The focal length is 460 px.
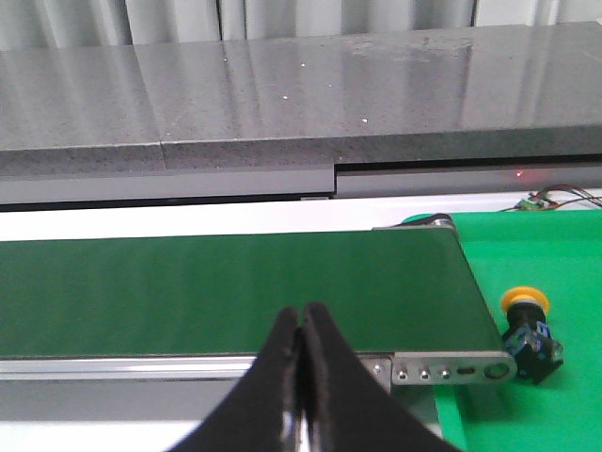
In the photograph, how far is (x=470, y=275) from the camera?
1.247 ft

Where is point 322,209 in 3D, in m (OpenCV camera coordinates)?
(0.032, -0.007, 0.607)

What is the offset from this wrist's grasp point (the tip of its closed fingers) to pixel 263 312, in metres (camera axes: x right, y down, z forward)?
(-0.029, 0.043, 0.239)

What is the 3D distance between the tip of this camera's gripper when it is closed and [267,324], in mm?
236

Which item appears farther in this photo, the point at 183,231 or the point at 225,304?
the point at 183,231

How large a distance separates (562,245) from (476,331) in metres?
0.247

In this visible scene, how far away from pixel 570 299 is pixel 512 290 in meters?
0.077

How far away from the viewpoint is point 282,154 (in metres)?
0.585

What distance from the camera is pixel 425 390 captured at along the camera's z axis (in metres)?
0.370

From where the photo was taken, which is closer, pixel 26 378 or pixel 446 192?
pixel 26 378

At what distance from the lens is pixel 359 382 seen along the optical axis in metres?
0.078

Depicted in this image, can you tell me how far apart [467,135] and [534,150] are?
8.5 centimetres

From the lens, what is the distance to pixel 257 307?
14.23 inches

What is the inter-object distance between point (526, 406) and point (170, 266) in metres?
0.305

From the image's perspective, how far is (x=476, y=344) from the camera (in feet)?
1.036

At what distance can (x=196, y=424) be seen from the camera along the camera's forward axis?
0.359m

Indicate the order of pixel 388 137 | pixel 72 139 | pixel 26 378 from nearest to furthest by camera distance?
1. pixel 26 378
2. pixel 388 137
3. pixel 72 139

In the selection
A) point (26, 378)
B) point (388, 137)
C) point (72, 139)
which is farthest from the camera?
point (72, 139)

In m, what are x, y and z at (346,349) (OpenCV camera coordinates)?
(0.009, 0.026, 0.090)

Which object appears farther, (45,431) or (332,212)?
(332,212)

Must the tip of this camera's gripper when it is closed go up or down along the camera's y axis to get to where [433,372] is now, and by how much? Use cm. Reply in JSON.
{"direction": "down", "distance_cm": 7.4}

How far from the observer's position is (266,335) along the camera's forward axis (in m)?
0.337

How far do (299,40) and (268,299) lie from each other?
816 millimetres

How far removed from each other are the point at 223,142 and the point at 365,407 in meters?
0.531

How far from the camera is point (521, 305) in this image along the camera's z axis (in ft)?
1.283

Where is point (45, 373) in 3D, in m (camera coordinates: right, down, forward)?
(-0.182, 0.114, 0.336)

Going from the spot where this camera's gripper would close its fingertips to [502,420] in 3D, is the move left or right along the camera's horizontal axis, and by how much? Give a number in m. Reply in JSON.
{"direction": "right", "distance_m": 0.147}
